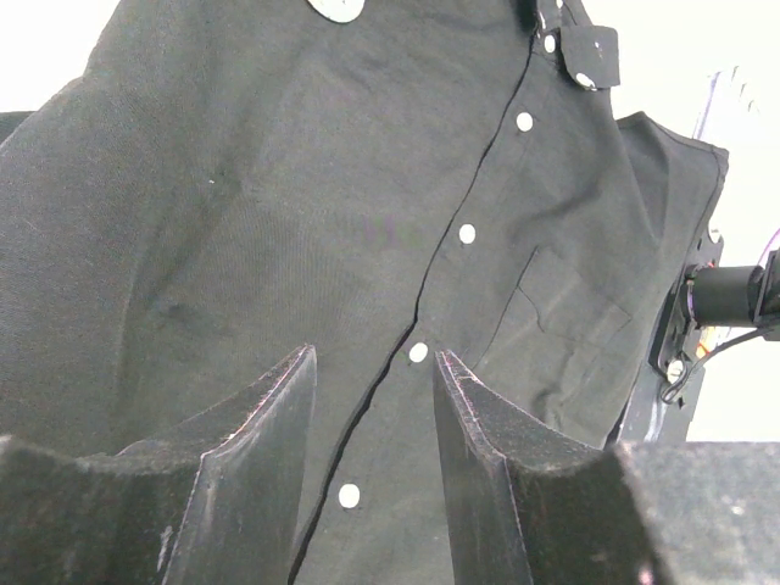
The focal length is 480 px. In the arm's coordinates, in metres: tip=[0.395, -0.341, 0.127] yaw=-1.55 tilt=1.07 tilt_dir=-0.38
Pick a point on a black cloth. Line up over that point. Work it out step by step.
Black cloth: pixel (252, 183)
Going straight down, the gripper lands at: (262, 348)
Error right in the image ~ -0.007 m
Error up in the image ~ 0.078 m
Image right, in the arm's axes = (cos(yaw), sin(yaw)) = (cos(-1.55), sin(-1.55)) = (0.021, -1.000)
Image up, in the arm's axes = (-sin(yaw), cos(yaw)) = (1.000, 0.021)
Move = error right * image right + error up * image up = -0.007 * (0.021, -1.000) + 0.078 * (1.000, 0.021) = (0.078, 0.009) m
Target = tip + move = (0.395, -0.341) + (0.078, 0.009) = (0.473, -0.332) m
Length of the move = sqrt(0.078**2 + 0.009**2) = 0.079 m
Lined up before moving (within 0.02 m)? 0.079 >= 0.02, so no
